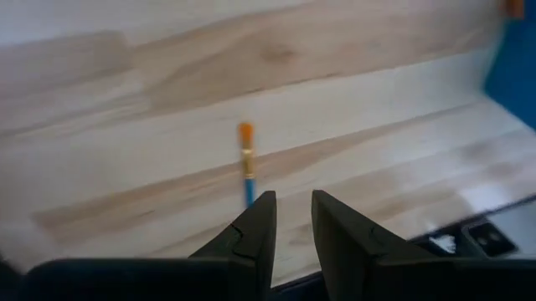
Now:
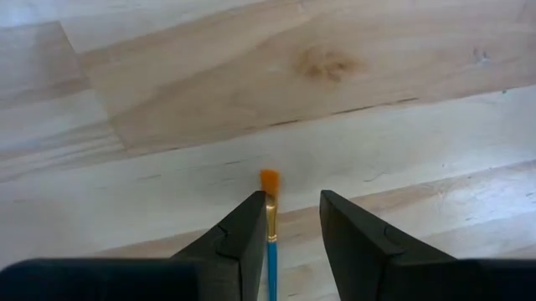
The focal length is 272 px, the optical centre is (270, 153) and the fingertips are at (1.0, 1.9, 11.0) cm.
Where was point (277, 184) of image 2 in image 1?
[252, 135]
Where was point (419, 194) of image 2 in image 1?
[348, 142]
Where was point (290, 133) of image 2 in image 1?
[260, 98]
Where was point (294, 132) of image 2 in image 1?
[263, 97]
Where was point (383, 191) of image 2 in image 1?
[323, 140]
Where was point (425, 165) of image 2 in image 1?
[348, 121]
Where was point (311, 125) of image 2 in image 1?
[273, 92]
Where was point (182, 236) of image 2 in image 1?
[189, 176]
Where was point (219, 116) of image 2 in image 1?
[214, 86]
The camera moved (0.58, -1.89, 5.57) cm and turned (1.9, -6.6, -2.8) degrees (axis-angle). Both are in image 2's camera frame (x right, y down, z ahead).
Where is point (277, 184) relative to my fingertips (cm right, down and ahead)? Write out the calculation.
Same point in image 1: (252, 135)
Lens distortion: small
With the camera's turn undone = (252, 135) rotated by (-1.9, 6.6, 2.8) degrees = (284, 144)
Disparity in y = 144 - 184 = -40 px
Pixels from centre = 144 - 153 = -9 px
Depth = (focal length · move down - pixels from centre · move ahead) / disparity = (272 · (-1.89) - (-9) · 5.57) / (-40) = (-514.08 - (-50.13)) / (-40) = -463.95 / (-40) = 11.6 cm
Right of the camera = (x - centre x) · depth / focal length = (277 - 270) · 11.6 / 272 = 0.3 cm
Down from the camera = (y - centre y) · depth / focal length = (184 - 153) · 11.6 / 272 = 1.3 cm
Offset = (right, down, depth) - fingertips = (0.3, 1.3, 11.6) - (1.0, 1.9, 11.0) = (-0.7, -0.6, 0.6) cm
Between the fingers? maybe
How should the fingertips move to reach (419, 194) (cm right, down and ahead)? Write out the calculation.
Same point in image 1: (348, 142)
Lens distortion: small
With the camera's turn undone = (348, 142) rotated by (-1.9, 6.6, 2.8) degrees = (383, 156)
Disparity in y = 156 - 194 = -38 px
Pixels from centre = 156 - 153 = 3 px
Depth = (focal length · move down - pixels from centre · move ahead) / disparity = (272 · (-1.89) - 3 · 5.57) / (-38) = (-514.08 - 16.71) / (-38) = -530.79 / (-38) = 14.0 cm
Right of the camera = (x - centre x) · depth / focal length = (419 - 270) · 14.0 / 272 = 7.7 cm
Down from the camera = (y - centre y) · depth / focal length = (194 - 153) · 14.0 / 272 = 2.1 cm
Offset = (right, down, depth) - fingertips = (7.7, 2.1, 14.0) - (1.0, 1.9, 11.0) = (6.7, 0.2, 3.0) cm
Between the fingers? no
